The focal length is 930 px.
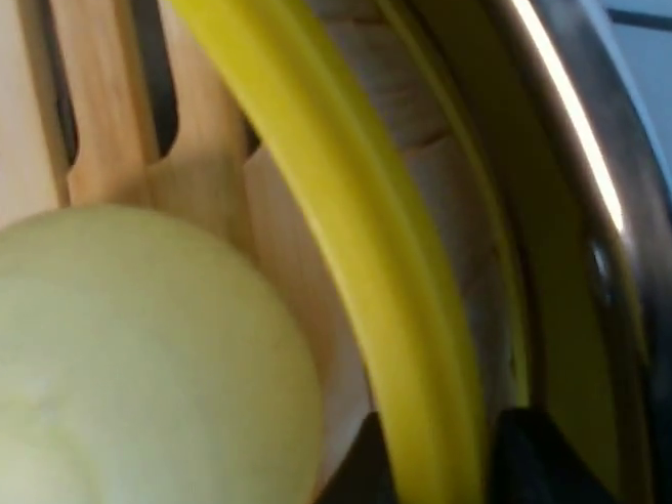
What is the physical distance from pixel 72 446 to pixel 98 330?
0.56 inches

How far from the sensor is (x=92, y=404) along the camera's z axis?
0.384 ft

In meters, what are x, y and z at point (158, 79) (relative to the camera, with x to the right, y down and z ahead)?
(-0.025, -0.025, 0.136)

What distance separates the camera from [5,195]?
145 mm

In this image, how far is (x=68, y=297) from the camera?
0.12m

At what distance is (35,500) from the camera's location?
0.383 feet

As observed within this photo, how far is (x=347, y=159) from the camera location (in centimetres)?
8.2

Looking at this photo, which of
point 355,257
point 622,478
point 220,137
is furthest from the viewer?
point 220,137

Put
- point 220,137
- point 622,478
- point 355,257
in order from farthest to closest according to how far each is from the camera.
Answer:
point 220,137, point 622,478, point 355,257

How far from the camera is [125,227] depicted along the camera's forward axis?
0.13m

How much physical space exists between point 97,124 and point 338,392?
52 millimetres

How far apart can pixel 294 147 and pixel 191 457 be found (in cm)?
5.2

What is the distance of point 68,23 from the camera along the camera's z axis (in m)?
0.14

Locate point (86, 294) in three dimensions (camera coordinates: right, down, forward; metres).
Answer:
(-0.031, 0.005, 0.120)

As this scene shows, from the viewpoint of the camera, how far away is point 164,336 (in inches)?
4.69

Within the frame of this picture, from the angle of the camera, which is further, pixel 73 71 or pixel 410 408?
pixel 73 71

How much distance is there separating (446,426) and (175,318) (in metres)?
0.05

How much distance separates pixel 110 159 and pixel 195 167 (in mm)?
14

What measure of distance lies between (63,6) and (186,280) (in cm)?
4.4

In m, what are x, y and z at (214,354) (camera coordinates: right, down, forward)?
(-0.015, 0.013, 0.120)

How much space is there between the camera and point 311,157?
81mm

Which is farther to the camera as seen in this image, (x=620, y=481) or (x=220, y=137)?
(x=220, y=137)

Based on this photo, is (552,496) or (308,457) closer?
(552,496)
